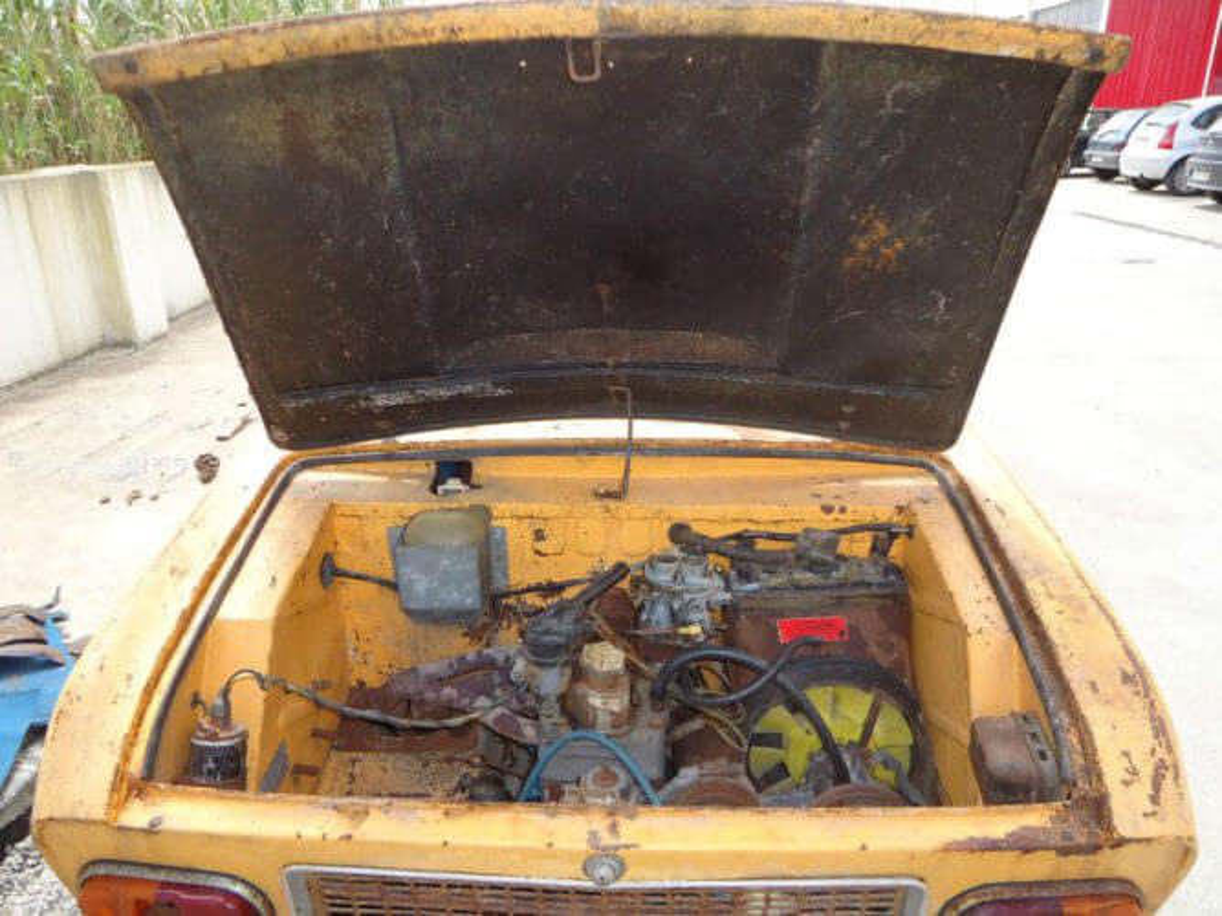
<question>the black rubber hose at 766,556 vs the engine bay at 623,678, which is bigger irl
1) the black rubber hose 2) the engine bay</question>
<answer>2</answer>
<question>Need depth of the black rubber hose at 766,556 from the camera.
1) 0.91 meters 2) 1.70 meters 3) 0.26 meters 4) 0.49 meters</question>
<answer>2</answer>
